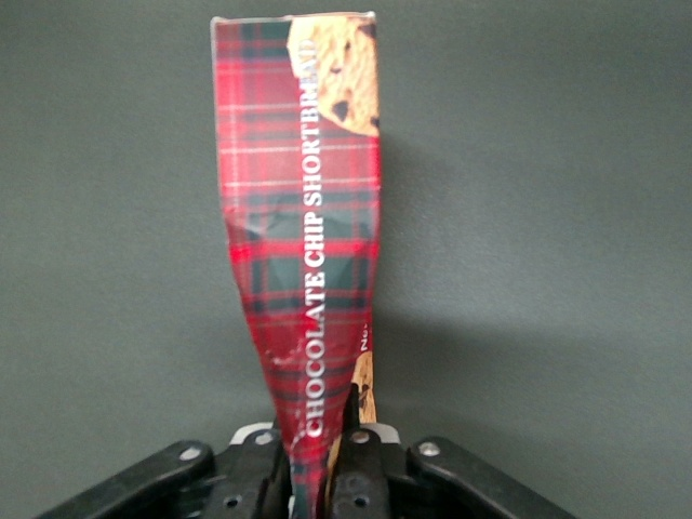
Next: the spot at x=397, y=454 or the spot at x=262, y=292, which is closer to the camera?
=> the spot at x=262, y=292
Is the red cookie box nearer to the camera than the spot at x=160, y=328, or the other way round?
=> the red cookie box
